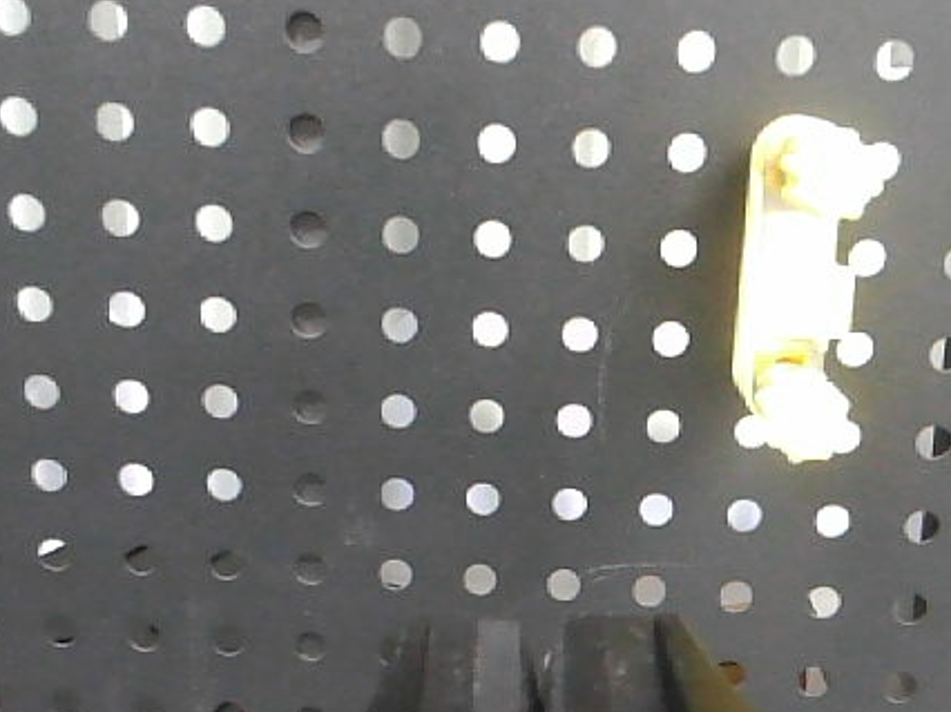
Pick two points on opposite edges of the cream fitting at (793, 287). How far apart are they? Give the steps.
Real size ≈ 1.9 cm
Endpoints: (737, 280), (854, 296)
Apparent size = √((854 − 737)² + (296 − 280)²) = 118 px
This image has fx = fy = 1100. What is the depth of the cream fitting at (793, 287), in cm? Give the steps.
Depth = focal length × real size ÷ apparent size = 1100 × 1.9 ÷ 118 = 17.7 cm
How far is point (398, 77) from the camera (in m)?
0.181
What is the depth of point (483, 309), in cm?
19.0
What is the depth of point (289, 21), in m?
0.180
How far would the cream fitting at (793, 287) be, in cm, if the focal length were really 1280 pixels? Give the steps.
Depth = focal length × real size ÷ apparent size = 1280 × 1.9 ÷ 118 = 20.6 cm
